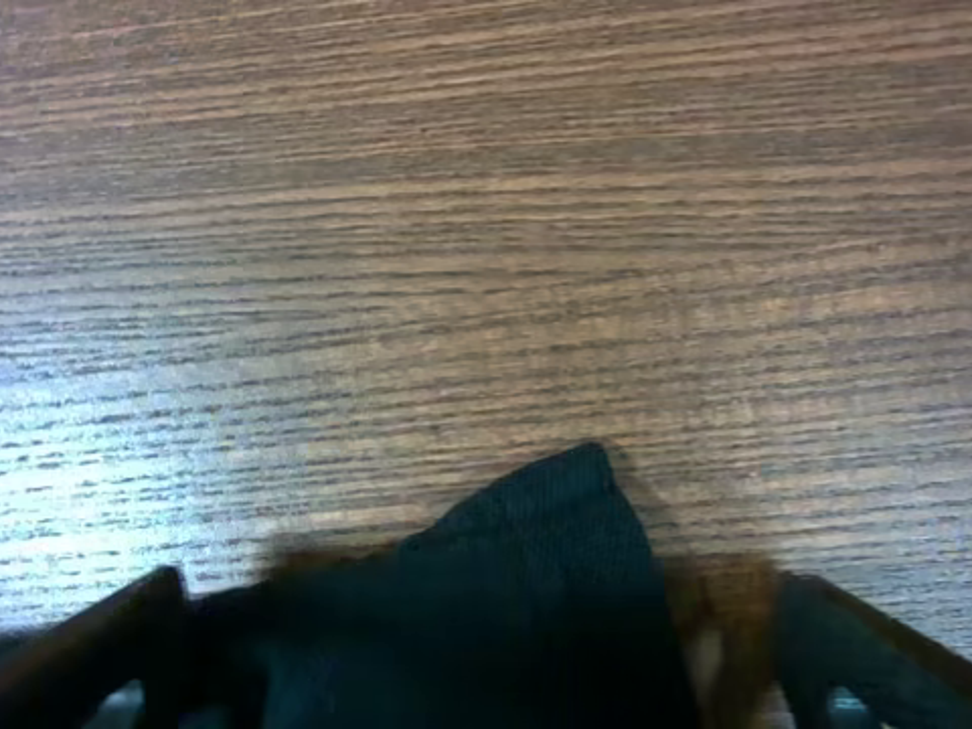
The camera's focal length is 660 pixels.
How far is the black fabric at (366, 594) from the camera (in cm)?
10.7
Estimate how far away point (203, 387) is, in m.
0.11
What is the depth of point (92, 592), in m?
0.11
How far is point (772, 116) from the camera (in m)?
0.11
